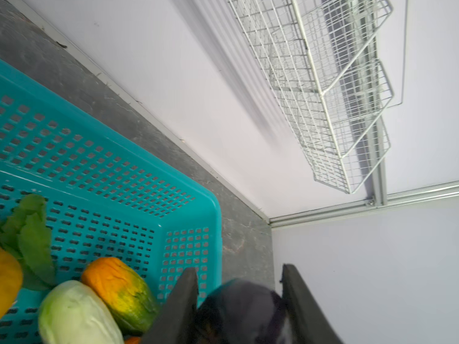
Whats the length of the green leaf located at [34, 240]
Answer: At its longest, the green leaf located at [34, 240] measures roughly 6.0 cm.
